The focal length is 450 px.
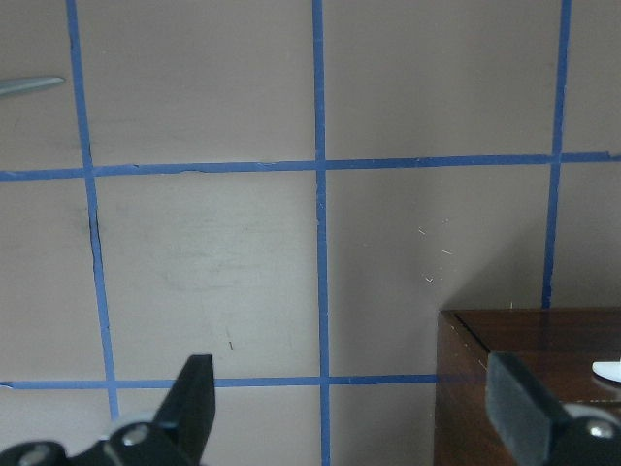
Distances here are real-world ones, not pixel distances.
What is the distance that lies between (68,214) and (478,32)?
0.46 meters

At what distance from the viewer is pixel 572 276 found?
47.2 centimetres

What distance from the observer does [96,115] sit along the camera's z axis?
461 mm

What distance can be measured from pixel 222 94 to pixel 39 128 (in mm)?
196

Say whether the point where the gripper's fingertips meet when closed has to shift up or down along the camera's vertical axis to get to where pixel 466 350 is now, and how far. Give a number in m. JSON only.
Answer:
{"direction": "down", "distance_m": 0.049}

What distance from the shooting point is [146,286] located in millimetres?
481

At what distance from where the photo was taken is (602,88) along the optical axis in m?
0.45

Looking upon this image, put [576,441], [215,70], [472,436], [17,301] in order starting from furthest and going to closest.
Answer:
[17,301], [215,70], [472,436], [576,441]

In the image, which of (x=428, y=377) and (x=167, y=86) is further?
(x=428, y=377)

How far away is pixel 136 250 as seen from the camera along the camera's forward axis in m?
0.48

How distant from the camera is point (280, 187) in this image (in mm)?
466

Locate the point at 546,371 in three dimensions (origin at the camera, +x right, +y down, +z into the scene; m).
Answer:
(0.187, 0.113, 0.362)

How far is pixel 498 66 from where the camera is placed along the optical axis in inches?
17.59

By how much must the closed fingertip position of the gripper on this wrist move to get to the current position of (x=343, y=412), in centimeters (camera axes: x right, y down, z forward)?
(1.9, 14.0, 33.3)

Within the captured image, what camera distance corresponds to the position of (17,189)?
47.4 centimetres

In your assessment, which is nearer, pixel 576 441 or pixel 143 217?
pixel 576 441

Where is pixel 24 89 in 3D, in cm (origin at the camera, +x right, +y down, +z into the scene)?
(-29.9, -14.6, 46.0)

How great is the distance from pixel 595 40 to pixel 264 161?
1.150ft

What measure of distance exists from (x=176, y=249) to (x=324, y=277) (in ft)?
0.52

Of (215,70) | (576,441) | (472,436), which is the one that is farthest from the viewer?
(215,70)

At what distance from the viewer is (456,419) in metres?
0.43

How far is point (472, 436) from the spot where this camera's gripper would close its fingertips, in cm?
29.1

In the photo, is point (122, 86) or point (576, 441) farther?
point (122, 86)

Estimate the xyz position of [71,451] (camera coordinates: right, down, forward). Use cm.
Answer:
(-27.2, 24.6, 49.8)

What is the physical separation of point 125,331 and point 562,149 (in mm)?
497

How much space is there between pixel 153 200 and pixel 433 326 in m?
0.33

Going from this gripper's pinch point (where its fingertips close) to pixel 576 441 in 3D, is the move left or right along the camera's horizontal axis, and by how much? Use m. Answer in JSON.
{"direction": "right", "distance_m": 0.045}
